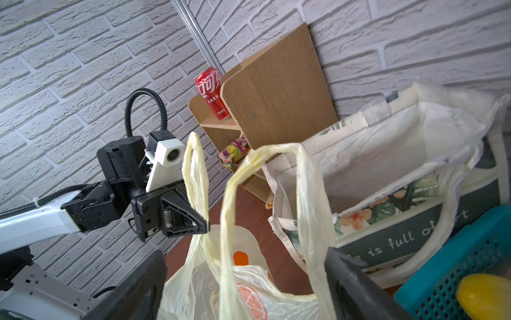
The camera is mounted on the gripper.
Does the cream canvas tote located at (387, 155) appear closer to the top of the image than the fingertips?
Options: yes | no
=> yes
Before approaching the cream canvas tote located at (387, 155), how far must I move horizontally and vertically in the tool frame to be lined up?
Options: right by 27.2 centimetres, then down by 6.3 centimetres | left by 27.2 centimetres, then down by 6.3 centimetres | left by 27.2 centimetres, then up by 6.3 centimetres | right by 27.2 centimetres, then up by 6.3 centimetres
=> right by 27.2 centimetres, then down by 6.3 centimetres
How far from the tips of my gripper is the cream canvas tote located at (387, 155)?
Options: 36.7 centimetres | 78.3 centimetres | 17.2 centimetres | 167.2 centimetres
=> 36.7 centimetres
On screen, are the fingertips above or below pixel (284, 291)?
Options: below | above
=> above
